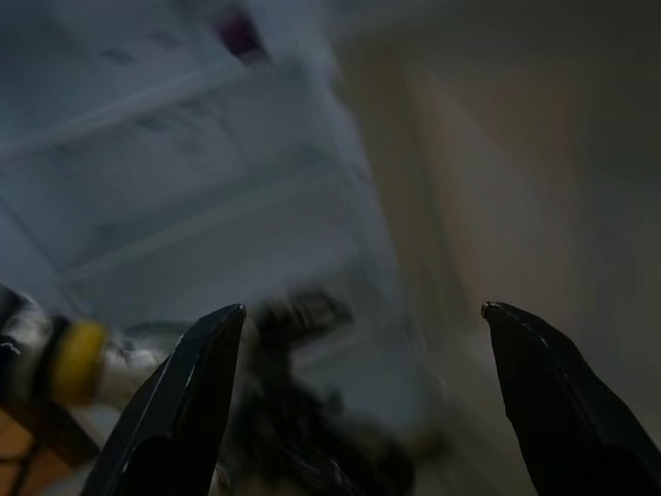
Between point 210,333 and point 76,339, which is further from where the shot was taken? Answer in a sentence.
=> Point 76,339, it's more distant.
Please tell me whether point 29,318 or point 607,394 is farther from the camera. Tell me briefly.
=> Point 29,318, by depth.
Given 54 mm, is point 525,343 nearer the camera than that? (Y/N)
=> N.
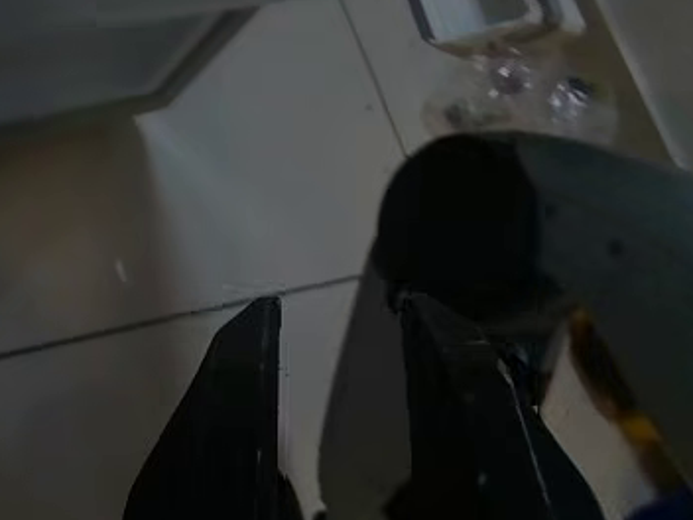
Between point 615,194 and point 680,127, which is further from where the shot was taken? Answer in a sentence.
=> Point 680,127, it's more distant.
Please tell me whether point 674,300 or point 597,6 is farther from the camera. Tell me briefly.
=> Point 597,6, by depth.
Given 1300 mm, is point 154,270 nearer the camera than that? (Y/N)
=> Y.
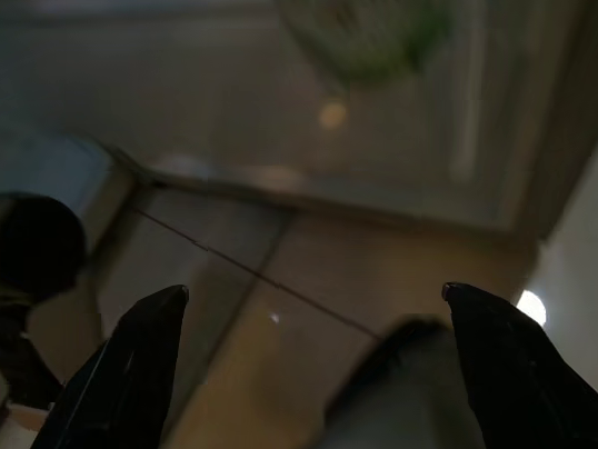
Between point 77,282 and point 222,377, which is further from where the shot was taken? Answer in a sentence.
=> Point 222,377, it's more distant.
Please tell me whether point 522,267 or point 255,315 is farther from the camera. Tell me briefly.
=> Point 255,315, by depth.
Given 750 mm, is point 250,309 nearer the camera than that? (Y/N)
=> Y.
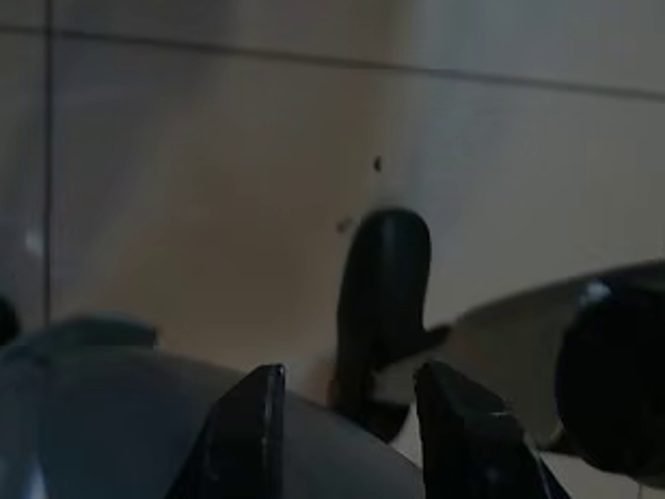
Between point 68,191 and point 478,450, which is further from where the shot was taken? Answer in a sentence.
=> Point 68,191, it's more distant.
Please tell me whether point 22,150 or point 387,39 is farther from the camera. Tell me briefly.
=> Point 387,39, by depth.
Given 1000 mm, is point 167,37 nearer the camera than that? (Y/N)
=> Y.
